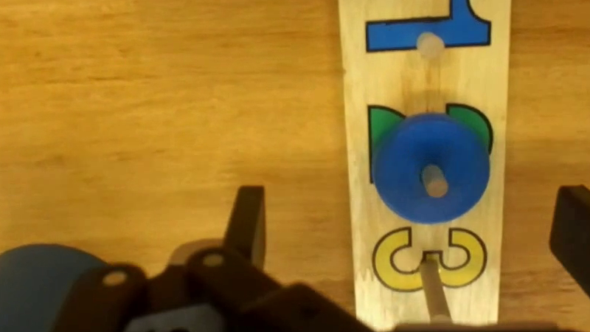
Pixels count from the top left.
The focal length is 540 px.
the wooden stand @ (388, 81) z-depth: 7.1 in.
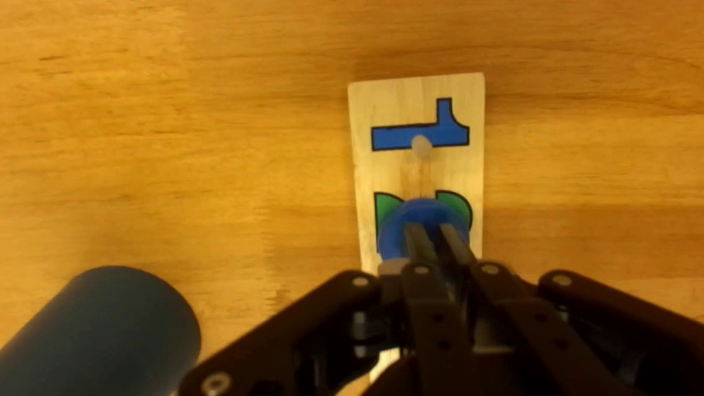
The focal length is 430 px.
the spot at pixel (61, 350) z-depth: 6.6 in.
